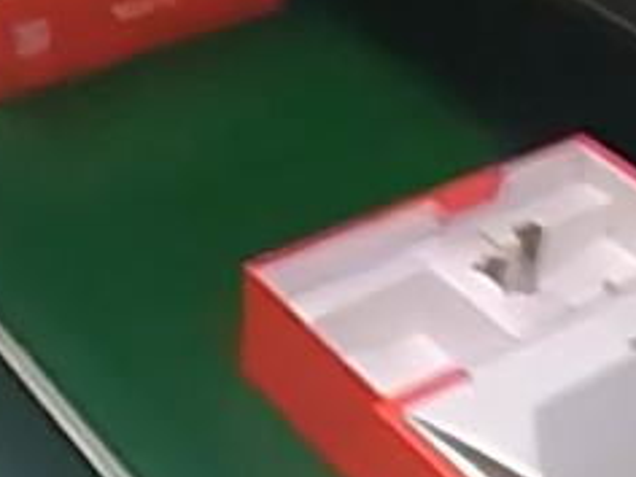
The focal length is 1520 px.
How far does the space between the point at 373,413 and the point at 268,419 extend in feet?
0.215

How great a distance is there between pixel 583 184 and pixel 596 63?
293 mm

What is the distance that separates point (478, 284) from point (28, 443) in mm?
188

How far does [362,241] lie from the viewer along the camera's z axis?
1.974 ft

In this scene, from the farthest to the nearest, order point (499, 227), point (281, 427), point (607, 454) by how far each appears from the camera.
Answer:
1. point (499, 227)
2. point (281, 427)
3. point (607, 454)

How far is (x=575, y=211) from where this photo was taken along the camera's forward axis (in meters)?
0.658

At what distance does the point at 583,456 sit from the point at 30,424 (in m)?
0.219

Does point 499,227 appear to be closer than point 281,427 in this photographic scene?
No

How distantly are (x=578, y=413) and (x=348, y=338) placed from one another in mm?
139

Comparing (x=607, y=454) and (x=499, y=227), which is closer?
(x=607, y=454)

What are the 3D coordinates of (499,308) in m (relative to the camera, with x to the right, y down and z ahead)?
(0.073, 0.028, 0.609)

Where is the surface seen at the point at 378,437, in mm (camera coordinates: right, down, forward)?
(21, 69, 524)

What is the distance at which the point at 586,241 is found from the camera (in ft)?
2.161

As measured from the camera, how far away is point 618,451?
0.468 m

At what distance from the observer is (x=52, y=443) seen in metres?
0.566

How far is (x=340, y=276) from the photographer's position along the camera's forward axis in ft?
1.942

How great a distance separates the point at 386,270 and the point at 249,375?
7.0cm

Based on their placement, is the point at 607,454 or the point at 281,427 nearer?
the point at 607,454

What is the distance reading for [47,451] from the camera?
22.15 inches

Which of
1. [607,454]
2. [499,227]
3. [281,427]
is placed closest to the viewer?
[607,454]

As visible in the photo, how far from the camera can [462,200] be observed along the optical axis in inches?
25.25

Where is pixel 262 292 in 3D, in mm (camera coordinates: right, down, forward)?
(-21, 20, 570)

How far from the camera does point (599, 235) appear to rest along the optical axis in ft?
2.155
